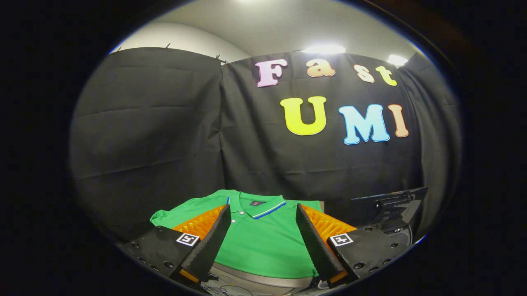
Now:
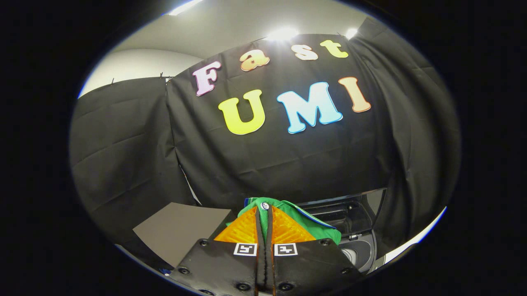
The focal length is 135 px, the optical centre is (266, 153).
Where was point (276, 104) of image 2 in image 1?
[337, 114]
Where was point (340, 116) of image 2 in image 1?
[387, 138]
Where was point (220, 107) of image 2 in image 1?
[282, 103]
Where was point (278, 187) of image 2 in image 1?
[321, 194]
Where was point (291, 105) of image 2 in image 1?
[351, 119]
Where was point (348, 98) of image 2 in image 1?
[394, 122]
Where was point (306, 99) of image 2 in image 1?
[364, 117]
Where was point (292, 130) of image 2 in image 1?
[347, 141]
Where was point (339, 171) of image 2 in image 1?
[376, 186]
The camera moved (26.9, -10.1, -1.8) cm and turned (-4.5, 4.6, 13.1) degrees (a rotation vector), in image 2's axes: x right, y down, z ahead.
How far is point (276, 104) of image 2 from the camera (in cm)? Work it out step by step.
In image 1: (337, 114)
Lens distortion: too large to triangulate
Estimated depth ≈ 81.1 cm
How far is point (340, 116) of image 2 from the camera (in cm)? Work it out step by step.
In image 1: (387, 138)
Lens distortion: too large to triangulate
Estimated depth ≈ 72.2 cm
